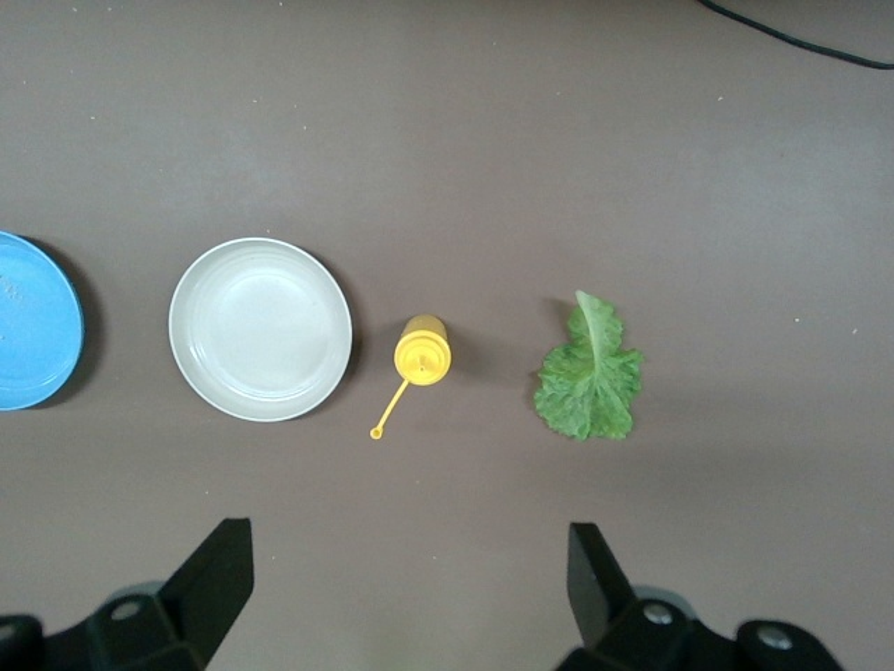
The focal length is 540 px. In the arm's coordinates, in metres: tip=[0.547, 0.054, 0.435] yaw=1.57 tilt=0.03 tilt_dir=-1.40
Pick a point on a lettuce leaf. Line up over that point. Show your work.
Lettuce leaf: at (584, 394)
Where the gripper would land: (445, 367)
Offset right in the image ≈ 0.145 m
Offset up in the image ≈ -0.055 m
Image right, in the arm's axes = (cos(yaw), sin(yaw)) = (cos(1.57), sin(1.57)) = (0.001, 1.000)
Image up, in the arm's axes = (-sin(yaw), cos(yaw)) = (-1.000, 0.001)
Move = offset right × image right + offset up × image up = 0.145 × (0.001, 1.000) + (-0.055) × (-1.000, 0.001) = (0.055, 0.145) m
Goal = tip + move = (0.547, 0.054) + (0.055, 0.145) = (0.602, 0.199) m
Length of the move = √(0.055² + 0.145²) = 0.155 m
Lined up before moving (within 0.02 m)? 0.155 ≥ 0.02, so no
